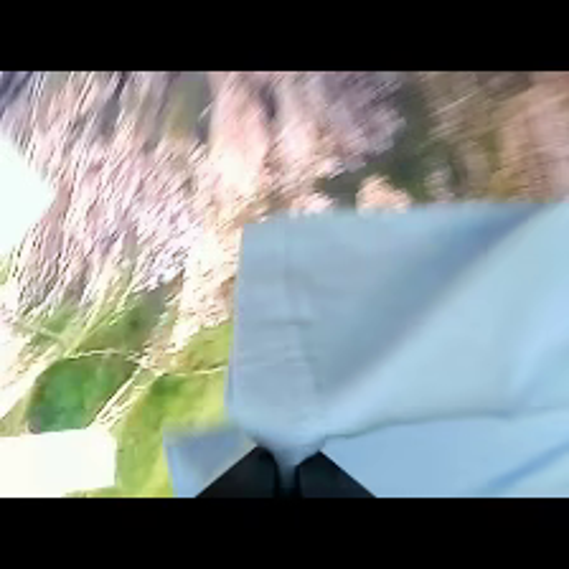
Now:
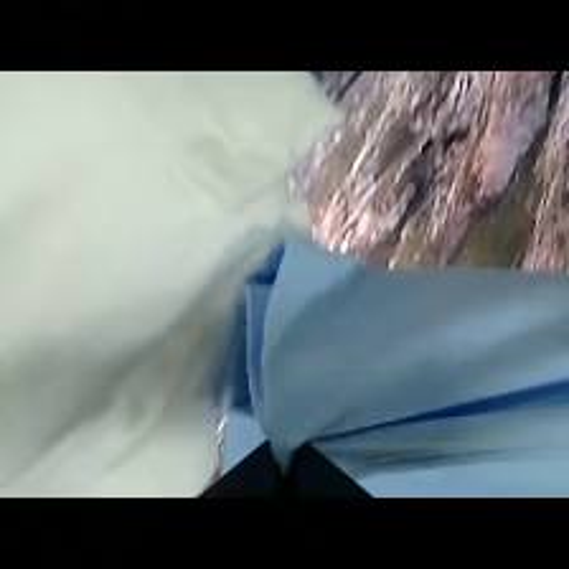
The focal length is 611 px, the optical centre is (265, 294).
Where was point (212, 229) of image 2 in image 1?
out of view
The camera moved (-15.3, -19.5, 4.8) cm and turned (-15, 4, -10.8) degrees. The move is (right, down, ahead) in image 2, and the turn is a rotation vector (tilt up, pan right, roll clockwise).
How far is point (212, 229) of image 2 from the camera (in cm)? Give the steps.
In image 1: out of view, so can't triangulate
Estimated depth ≈ 23.9 cm
